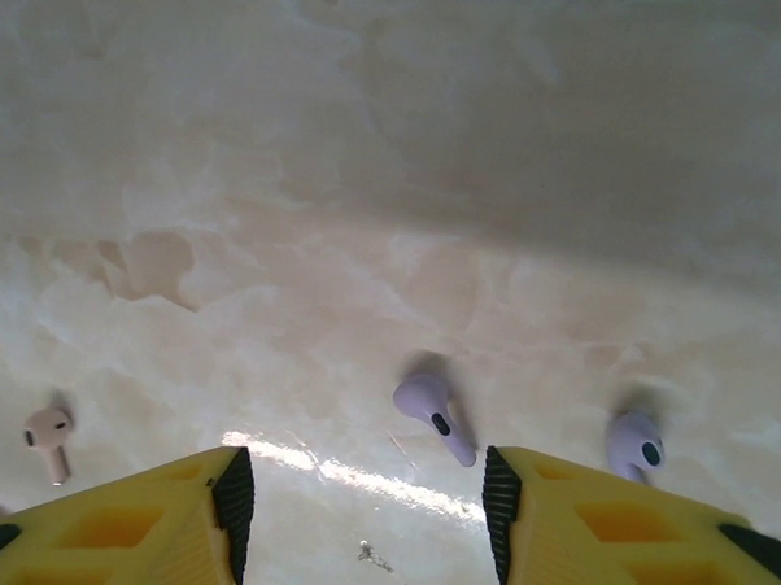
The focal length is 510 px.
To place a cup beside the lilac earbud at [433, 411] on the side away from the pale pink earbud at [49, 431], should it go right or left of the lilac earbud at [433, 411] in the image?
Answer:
Right.
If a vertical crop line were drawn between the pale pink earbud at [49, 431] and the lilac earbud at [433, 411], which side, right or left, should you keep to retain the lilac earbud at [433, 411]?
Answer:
Right.
